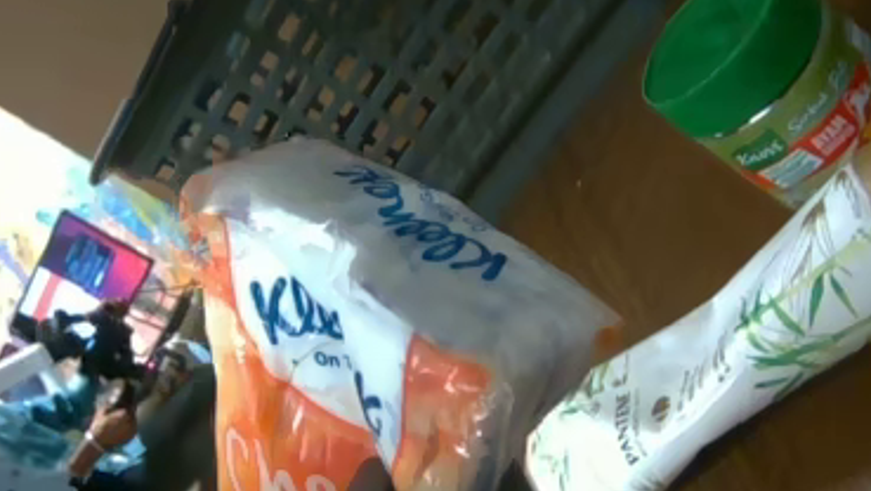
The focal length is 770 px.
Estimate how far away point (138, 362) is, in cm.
244.4
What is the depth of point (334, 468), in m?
0.094
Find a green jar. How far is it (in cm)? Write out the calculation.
Location: (773, 79)
Edges: (716, 153), (835, 10)
Size in pixels = √((835 - 716)² + (153 - 10)²) = 186 px
Physical size ≈ 6.3 cm
Depth = focal length · physical size / size in pixels = 770 · 6.3 / 186 = 26.1 cm
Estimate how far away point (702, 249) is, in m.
0.363
